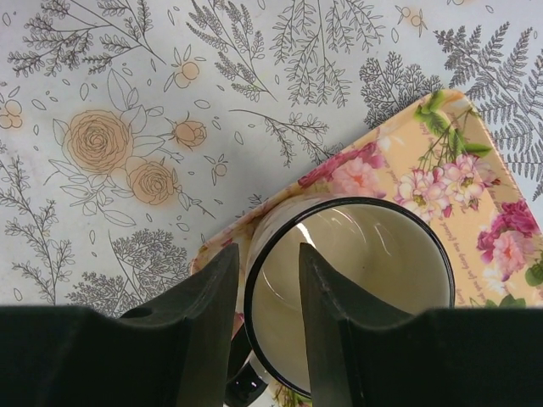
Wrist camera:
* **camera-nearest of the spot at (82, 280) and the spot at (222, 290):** The spot at (222, 290).
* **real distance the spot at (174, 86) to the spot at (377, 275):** 17.0 cm.
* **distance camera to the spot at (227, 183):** 21.6 cm.
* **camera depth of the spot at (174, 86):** 20.6 cm.
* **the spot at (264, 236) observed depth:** 15.3 cm.
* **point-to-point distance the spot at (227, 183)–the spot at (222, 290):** 13.2 cm.
